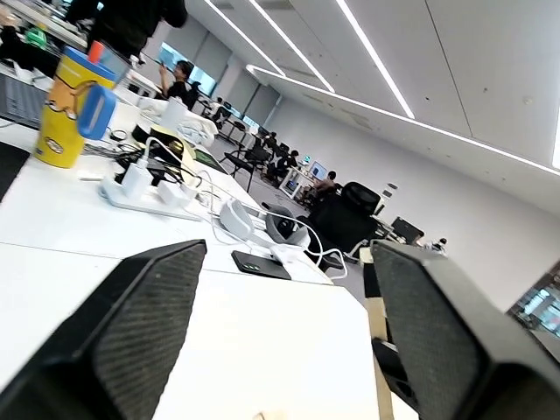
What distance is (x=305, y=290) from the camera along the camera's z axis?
2.207 ft

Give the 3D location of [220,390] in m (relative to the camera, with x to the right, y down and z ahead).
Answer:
(-0.073, 0.182, 0.301)

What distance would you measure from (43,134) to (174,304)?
605mm

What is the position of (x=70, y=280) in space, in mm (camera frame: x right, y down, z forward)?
(-253, 59, 311)

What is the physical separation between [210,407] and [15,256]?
0.275m

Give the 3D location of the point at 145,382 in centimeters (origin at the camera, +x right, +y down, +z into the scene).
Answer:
(-3.3, 3.7, 6.3)

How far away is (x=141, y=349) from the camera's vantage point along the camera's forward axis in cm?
6.2

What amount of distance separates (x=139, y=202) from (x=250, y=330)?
33.8 cm

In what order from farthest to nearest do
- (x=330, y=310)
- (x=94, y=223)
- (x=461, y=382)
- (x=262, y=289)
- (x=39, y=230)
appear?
(x=330, y=310) → (x=262, y=289) → (x=94, y=223) → (x=39, y=230) → (x=461, y=382)

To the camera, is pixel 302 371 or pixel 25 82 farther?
pixel 25 82

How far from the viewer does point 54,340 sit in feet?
0.154

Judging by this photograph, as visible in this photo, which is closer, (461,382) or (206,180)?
(461,382)

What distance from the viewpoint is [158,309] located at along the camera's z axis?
6.9 centimetres

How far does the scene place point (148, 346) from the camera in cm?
6.4

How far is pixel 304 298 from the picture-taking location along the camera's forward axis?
62.5cm

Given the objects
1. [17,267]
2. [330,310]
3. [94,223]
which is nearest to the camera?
[17,267]

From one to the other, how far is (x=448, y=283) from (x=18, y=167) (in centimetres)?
61.7

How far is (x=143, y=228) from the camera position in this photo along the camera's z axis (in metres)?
0.494

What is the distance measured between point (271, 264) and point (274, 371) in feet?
1.045

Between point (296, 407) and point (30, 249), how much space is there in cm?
38.0

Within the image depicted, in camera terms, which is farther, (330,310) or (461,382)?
(330,310)

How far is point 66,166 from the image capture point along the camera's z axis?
0.516 metres

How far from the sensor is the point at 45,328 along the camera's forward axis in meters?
0.251
